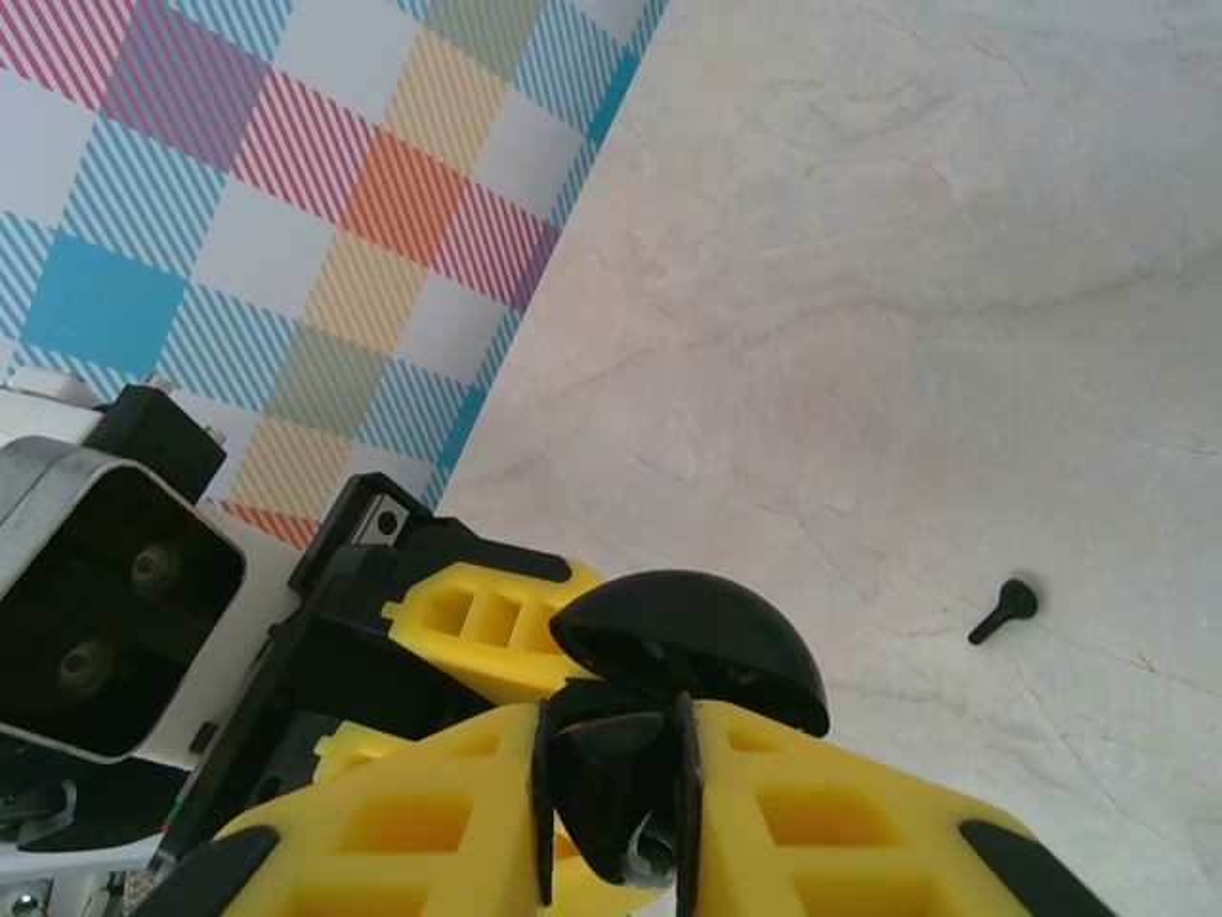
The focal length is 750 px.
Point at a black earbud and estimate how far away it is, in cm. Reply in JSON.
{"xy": [627, 782], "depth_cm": 8.9}
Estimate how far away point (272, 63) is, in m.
0.559
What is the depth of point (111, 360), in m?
0.575
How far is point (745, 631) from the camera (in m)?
0.111
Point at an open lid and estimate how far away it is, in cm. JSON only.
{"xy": [699, 640], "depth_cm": 11.2}
